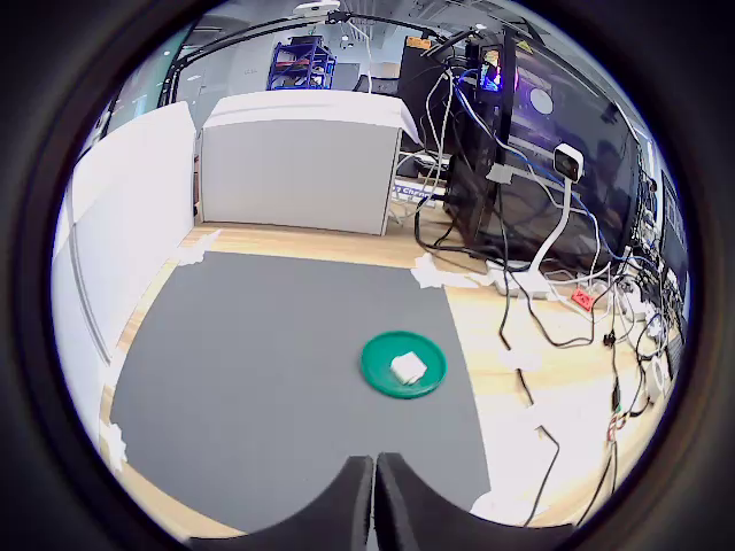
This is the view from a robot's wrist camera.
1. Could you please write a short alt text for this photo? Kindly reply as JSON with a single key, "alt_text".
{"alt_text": "Fisheye view from above a gripper of a workbench with a grey mat, white panels and many loose cables"}
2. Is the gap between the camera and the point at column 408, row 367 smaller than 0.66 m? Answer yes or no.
yes
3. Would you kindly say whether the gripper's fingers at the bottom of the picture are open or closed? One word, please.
Closed
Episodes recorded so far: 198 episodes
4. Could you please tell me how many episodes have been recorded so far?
198 episodes
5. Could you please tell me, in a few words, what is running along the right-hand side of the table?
A tangle of cables
